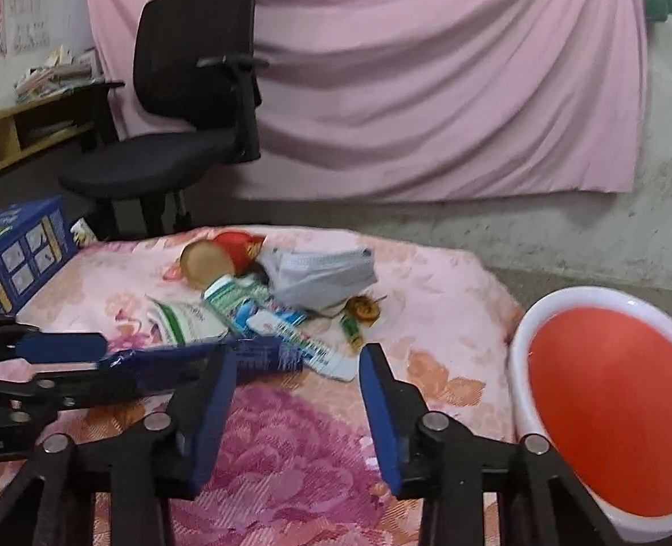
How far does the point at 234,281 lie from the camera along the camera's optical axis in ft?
0.858

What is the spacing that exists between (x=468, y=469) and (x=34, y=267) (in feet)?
1.267

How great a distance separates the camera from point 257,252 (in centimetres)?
30.3

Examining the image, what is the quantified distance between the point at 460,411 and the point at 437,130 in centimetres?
90.1

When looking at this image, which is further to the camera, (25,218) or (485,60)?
(485,60)

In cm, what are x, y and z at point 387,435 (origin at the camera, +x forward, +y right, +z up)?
(8.0, 1.4, -4.0)

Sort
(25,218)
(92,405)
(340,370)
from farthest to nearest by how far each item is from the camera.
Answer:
1. (25,218)
2. (340,370)
3. (92,405)

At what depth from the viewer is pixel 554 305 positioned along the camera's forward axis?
0.292 metres

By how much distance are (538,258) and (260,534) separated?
50.10 inches

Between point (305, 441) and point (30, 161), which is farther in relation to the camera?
point (30, 161)

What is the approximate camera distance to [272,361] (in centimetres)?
18.6

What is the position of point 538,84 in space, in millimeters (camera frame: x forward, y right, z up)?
(757, 587, 516)

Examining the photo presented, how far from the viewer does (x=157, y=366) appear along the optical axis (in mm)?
160

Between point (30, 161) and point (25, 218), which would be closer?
point (25, 218)

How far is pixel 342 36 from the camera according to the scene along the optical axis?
0.808 meters

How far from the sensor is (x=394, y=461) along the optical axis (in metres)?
0.072

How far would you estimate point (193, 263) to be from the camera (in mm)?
270

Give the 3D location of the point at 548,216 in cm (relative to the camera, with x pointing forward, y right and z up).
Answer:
(102.6, 73.2, 18.5)

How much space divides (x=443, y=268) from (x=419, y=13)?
818 mm

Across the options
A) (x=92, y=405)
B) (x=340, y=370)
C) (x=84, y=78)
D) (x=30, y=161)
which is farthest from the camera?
(x=84, y=78)

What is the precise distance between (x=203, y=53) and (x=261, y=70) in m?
0.181

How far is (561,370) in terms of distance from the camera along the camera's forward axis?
11.49 inches

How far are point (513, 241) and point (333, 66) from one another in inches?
32.15
